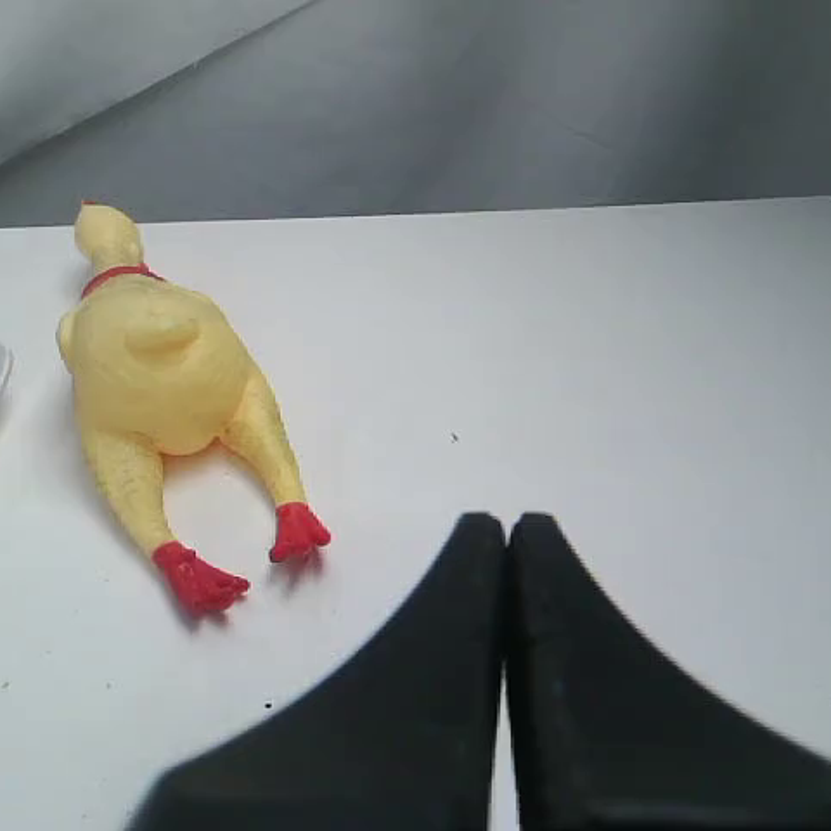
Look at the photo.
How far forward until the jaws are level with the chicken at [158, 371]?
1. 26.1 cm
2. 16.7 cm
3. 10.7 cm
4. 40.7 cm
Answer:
1
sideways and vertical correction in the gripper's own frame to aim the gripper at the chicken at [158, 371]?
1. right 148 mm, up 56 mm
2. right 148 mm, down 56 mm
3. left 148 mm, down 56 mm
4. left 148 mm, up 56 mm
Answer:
3
